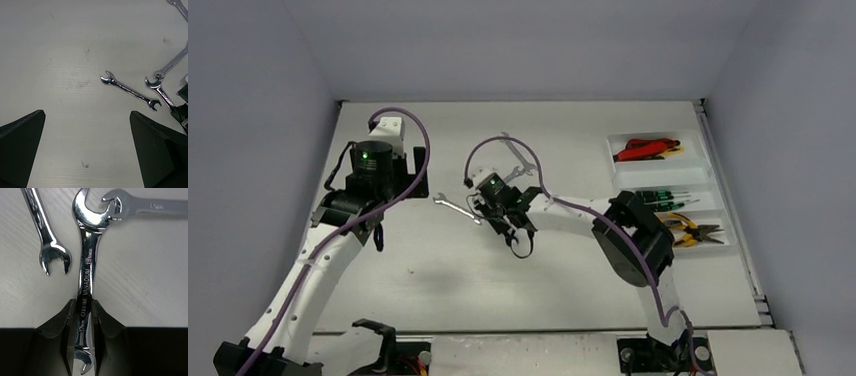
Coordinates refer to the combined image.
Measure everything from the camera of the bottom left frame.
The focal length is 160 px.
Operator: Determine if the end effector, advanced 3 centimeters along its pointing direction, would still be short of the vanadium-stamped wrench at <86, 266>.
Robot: no
